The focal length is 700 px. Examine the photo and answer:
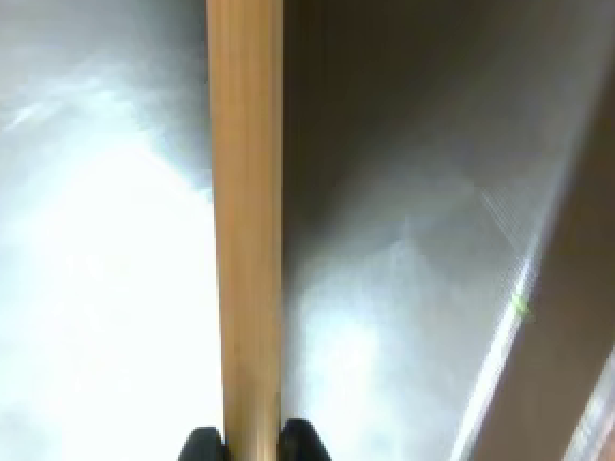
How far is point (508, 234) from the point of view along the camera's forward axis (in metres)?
0.110

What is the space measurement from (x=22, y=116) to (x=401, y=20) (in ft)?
0.189

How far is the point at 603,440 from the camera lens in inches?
5.23

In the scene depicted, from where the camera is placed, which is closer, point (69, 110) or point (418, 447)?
point (69, 110)

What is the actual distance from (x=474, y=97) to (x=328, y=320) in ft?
0.143

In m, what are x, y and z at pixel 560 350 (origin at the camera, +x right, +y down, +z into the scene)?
(0.043, 0.020, 0.122)

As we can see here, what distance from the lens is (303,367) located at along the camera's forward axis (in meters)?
0.123

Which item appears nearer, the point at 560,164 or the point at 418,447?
the point at 560,164

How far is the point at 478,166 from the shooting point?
0.105m

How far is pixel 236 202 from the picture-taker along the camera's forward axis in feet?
0.349

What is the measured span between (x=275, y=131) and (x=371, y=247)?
0.081ft

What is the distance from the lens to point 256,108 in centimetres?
10.1

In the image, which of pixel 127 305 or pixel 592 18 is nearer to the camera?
pixel 592 18

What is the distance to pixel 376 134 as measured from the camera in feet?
0.339

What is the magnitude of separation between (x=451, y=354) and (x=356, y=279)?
0.87 inches

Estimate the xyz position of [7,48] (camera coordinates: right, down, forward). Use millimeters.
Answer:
(-44, -26, 98)

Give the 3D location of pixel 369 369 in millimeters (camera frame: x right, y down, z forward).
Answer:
(11, 24, 123)

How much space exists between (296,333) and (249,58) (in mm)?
48

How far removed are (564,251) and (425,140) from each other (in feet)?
0.096

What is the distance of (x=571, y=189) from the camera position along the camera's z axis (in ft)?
0.349

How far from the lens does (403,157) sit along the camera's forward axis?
0.344ft
